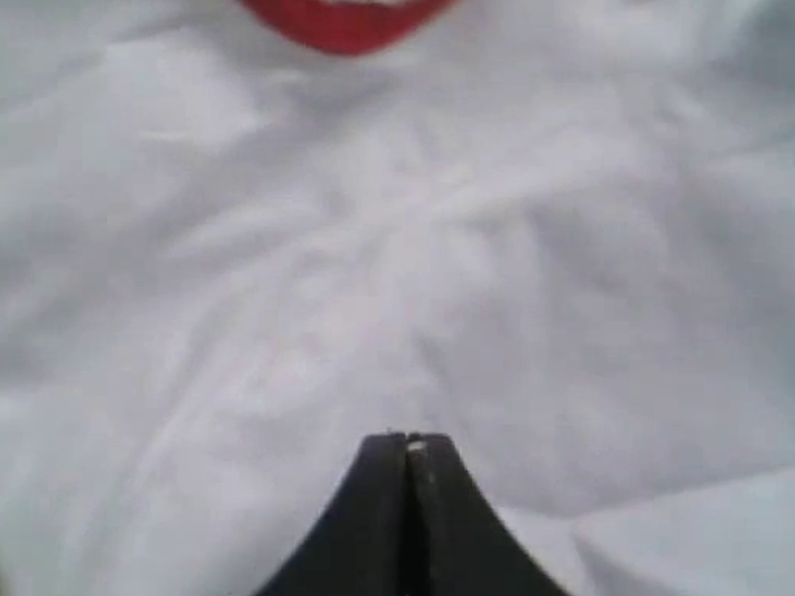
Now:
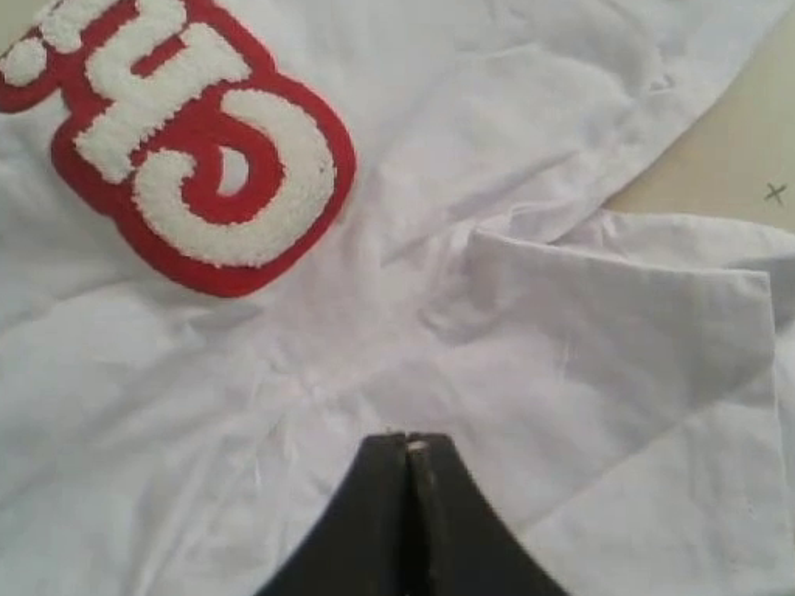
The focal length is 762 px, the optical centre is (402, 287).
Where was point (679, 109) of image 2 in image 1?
out of view
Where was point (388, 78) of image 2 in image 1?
out of view
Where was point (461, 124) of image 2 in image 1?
out of view
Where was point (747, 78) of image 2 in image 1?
out of view
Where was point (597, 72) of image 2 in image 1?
out of view
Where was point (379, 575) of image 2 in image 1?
on the gripper
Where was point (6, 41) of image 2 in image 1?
out of view
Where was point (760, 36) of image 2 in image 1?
out of view
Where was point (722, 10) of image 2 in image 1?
out of view
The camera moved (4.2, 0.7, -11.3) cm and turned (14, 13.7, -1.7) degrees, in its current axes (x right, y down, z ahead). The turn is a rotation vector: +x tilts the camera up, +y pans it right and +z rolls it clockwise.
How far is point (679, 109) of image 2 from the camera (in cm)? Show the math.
Same point in image 1: out of view, so can't triangulate
Depth: about 28.4 cm
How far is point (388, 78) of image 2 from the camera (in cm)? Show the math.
Same point in image 1: out of view, so can't triangulate
Depth: about 27.8 cm
